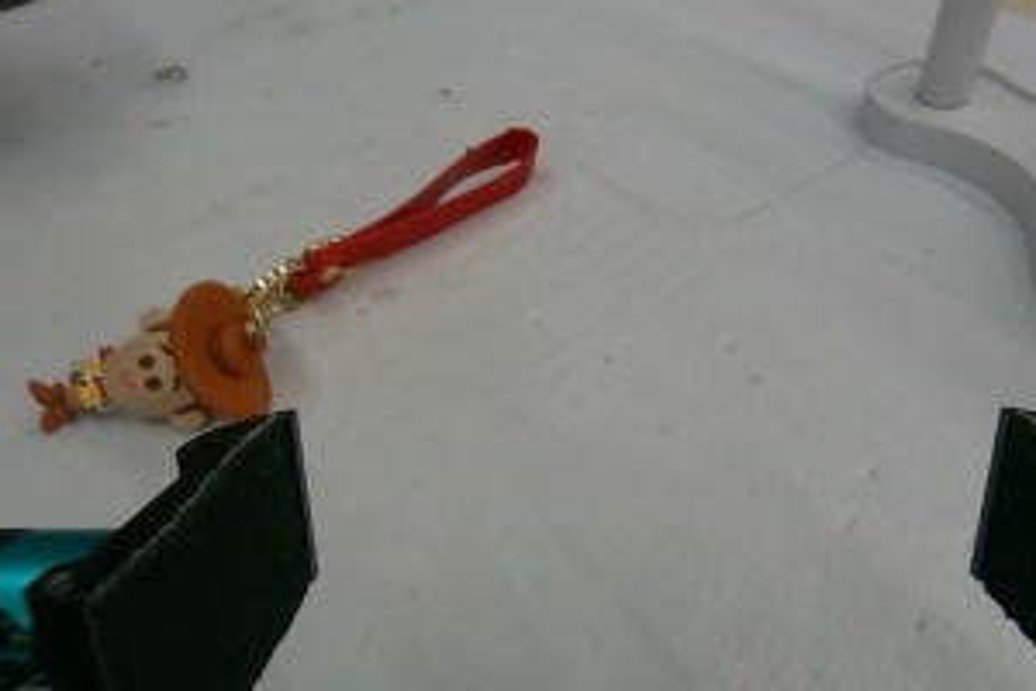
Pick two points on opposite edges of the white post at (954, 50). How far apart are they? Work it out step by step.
True size ≈ 2.0 cm
Opposite edges: (929, 43), (982, 59)
Apparent size = √((982 − 929)² + (59 − 43)²) = 55 px
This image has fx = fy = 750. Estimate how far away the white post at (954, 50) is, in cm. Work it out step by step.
Distance from the camera = focal length × true size ÷ apparent size = 750 × 2.0 ÷ 55 = 27.3 cm
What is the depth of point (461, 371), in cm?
22.9
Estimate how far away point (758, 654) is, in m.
0.164
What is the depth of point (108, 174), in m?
0.324
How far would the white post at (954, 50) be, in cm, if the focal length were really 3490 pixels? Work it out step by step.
Distance from the camera = focal length × true size ÷ apparent size = 3490 × 2.0 ÷ 55 = 126.9 cm
